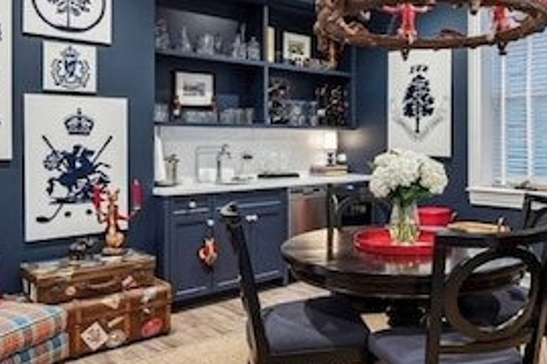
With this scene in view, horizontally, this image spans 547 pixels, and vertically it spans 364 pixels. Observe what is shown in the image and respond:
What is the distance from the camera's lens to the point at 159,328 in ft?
13.4

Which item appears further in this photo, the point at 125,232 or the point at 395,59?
the point at 395,59

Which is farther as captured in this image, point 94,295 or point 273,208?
point 273,208

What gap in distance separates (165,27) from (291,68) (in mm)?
1190

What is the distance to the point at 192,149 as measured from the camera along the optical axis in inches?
211

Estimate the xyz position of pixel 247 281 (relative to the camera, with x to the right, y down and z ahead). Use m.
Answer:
(-0.08, 0.38, 2.37)

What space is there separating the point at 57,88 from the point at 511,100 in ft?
11.2

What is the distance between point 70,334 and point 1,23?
1926mm

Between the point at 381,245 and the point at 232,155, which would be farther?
the point at 232,155

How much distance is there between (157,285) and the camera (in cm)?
409

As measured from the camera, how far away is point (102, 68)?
171 inches

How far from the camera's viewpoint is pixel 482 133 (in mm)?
4818

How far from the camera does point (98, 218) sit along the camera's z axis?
4322 millimetres

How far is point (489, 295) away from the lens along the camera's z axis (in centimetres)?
285

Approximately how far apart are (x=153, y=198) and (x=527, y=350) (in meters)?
3.16

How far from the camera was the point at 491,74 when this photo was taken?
4801 mm

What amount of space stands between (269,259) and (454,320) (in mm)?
3251

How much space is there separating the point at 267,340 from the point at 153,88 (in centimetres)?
271

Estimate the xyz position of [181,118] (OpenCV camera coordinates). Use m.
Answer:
(-0.72, -0.54, 5.09)

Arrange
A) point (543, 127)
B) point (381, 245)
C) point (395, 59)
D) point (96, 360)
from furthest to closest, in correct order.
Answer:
point (395, 59), point (543, 127), point (96, 360), point (381, 245)

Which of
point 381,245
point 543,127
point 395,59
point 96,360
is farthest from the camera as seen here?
point 395,59

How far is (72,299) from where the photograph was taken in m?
3.80

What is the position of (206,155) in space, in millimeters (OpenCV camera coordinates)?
(-556, -251, 5452)
